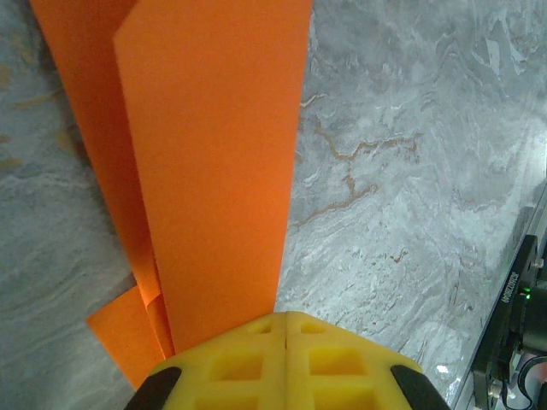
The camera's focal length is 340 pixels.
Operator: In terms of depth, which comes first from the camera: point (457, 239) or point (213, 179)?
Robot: point (213, 179)
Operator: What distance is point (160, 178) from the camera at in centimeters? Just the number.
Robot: 6.3
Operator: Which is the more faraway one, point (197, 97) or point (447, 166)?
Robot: point (447, 166)
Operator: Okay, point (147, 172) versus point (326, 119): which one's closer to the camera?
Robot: point (147, 172)
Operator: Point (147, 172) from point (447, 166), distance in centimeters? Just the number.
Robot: 16.7
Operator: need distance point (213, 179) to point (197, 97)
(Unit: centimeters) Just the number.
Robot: 1.7
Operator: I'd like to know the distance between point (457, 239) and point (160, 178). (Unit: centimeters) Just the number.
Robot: 19.6
